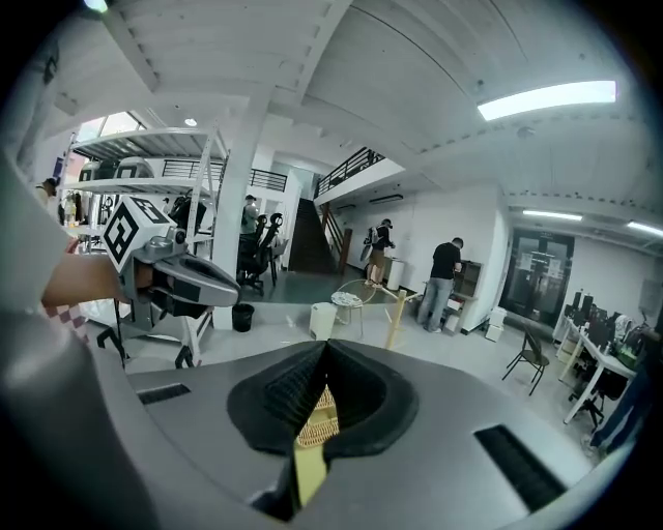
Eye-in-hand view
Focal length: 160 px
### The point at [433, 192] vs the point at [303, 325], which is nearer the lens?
The point at [303, 325].

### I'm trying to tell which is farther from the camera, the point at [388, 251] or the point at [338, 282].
The point at [388, 251].

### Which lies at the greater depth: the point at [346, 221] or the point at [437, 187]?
The point at [346, 221].

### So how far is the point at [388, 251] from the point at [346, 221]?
About 2.24 meters.

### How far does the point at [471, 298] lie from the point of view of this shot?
About 2.11 meters.

